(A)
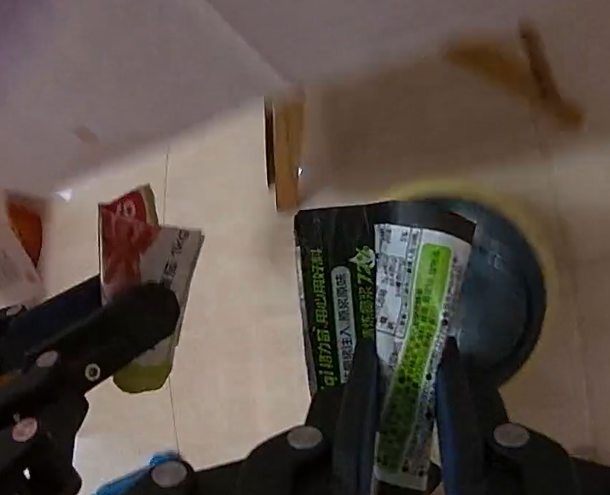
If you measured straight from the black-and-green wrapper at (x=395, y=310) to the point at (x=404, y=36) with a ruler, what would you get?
14.2 cm.
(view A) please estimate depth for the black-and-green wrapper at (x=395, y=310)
10.6 cm.
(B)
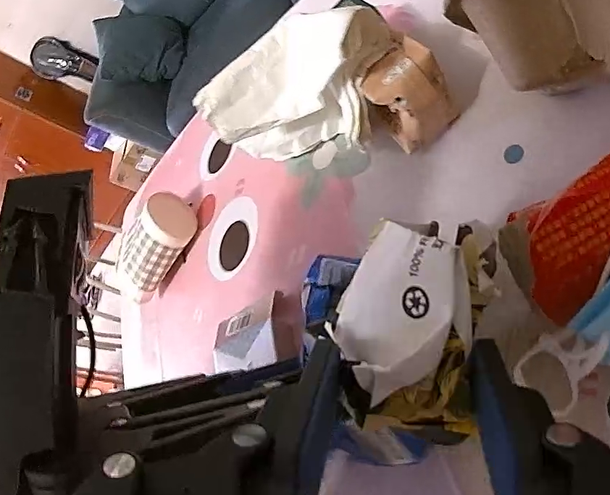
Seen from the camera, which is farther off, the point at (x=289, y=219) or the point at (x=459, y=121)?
The point at (x=289, y=219).
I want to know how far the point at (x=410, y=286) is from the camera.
11.5 cm.
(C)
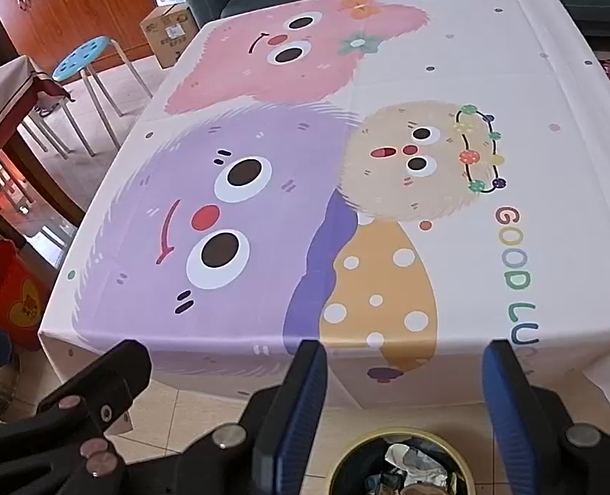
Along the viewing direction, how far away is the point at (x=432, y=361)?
31.9 cm.
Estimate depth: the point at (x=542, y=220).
33.2 cm.
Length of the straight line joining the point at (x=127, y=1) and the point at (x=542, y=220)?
265.1 cm.
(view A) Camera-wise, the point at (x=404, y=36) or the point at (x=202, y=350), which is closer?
The point at (x=404, y=36).
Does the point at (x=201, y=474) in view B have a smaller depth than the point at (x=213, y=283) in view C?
Yes.
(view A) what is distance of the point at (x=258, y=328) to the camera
71.8 cm.
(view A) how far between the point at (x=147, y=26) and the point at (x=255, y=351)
61.0 cm.
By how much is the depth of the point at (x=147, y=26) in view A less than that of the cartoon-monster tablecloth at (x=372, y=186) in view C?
24.5 cm.
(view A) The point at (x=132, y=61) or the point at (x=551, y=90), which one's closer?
The point at (x=132, y=61).
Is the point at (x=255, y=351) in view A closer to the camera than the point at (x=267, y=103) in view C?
No.
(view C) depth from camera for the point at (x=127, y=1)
217.7 cm.
